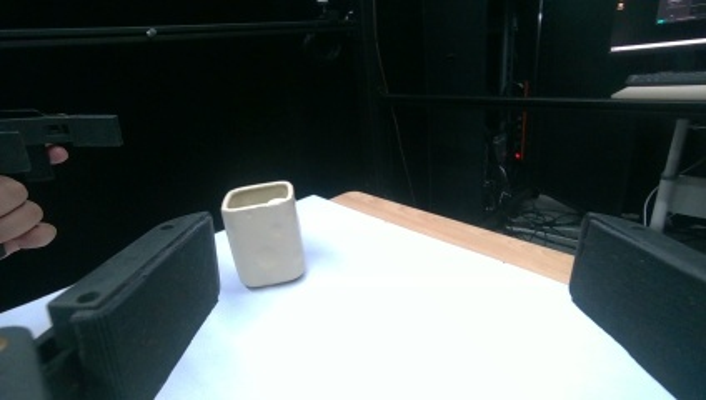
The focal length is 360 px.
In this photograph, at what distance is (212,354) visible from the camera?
34.7cm

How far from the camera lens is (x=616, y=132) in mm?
1595

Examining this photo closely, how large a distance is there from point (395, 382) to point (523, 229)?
6.046 ft

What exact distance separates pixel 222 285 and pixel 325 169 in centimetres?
117.9

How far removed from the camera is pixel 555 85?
6.138 ft

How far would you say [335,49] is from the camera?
147.7cm

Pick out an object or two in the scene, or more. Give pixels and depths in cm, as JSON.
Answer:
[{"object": "cup", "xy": [262, 232], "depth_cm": 41.4}]

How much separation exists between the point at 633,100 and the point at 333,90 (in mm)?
1043

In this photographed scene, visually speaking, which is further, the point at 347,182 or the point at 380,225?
the point at 347,182

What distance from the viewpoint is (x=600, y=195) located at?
1.730 metres

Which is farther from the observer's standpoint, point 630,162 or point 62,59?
point 630,162

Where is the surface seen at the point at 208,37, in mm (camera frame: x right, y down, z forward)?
(-458, -516, 1145)

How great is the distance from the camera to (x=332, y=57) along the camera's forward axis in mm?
1465

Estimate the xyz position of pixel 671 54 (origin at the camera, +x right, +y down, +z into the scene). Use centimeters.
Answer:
(120.5, -55.0, 136.0)

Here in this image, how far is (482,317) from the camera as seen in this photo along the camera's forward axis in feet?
1.190

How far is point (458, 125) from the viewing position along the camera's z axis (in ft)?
5.176

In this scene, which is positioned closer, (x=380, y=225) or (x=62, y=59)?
(x=380, y=225)

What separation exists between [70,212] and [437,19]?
1.455 meters
